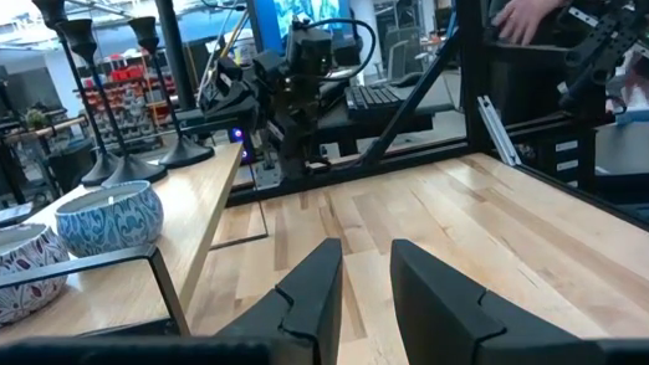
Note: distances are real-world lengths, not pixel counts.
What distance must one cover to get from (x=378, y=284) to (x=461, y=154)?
16.20 inches

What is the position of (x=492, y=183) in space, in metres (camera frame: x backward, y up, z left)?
(-0.593, -0.001, -0.250)

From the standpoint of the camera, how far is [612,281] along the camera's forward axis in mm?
349

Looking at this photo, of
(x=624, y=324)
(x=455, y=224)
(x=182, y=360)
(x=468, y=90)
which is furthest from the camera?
(x=468, y=90)

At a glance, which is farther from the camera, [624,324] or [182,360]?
[624,324]

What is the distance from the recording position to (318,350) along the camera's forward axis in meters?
0.060

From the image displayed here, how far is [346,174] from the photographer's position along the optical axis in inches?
29.77

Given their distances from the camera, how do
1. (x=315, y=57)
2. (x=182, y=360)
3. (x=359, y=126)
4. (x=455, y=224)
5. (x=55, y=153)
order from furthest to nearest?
(x=55, y=153) → (x=359, y=126) → (x=315, y=57) → (x=455, y=224) → (x=182, y=360)

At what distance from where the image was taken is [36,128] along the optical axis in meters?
3.635

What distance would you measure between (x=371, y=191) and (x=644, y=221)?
0.357m

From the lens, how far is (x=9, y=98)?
351.3 centimetres

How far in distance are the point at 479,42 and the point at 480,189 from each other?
0.309 meters

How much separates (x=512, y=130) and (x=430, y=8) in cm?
321.5

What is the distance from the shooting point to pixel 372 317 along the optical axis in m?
0.372

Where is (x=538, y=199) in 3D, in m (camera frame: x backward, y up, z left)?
(-0.515, -0.022, -0.278)

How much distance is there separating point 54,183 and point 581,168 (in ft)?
12.713

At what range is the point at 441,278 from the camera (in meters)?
0.079

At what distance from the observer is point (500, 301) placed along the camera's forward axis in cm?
6.9

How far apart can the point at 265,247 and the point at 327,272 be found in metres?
0.477

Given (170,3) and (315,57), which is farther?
(170,3)

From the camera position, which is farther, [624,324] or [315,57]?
[315,57]

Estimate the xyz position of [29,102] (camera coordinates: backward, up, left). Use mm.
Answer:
(-3714, 738, 2722)

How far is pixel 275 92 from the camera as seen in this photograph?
2.145ft
